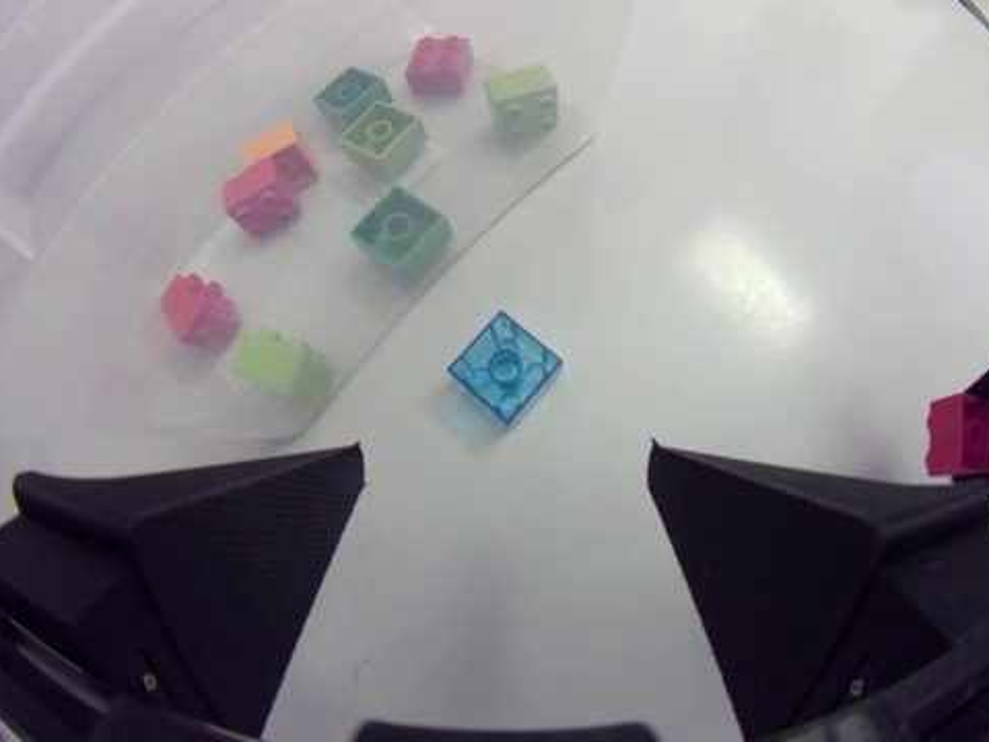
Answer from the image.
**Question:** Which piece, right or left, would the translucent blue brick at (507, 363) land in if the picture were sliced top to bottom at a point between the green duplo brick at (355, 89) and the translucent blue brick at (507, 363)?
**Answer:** right

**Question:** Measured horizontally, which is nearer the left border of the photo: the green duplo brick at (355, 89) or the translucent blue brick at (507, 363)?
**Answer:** the green duplo brick

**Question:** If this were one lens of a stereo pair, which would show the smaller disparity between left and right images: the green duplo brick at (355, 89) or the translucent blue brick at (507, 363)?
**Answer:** the translucent blue brick

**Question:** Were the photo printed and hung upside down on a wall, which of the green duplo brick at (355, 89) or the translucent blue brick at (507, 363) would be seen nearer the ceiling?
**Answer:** the translucent blue brick

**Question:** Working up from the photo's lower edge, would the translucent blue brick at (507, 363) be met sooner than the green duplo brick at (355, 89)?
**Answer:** yes

